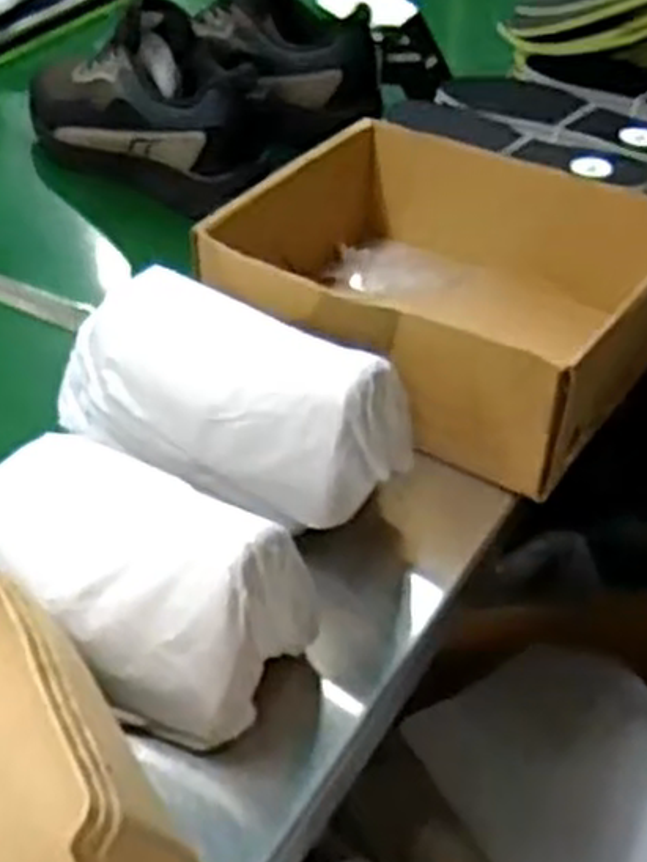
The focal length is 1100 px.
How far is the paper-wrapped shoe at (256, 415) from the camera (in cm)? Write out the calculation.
Opposite edges: (78, 327), (411, 465)
Real size across the view ≈ 20.6 cm
Size in the image = sqrt((411 - 78)^2 + (465 - 327)^2) = 360 px
Depth = focal length * real size / size in the image = 1100 * 20.6 / 360 = 62.9 cm
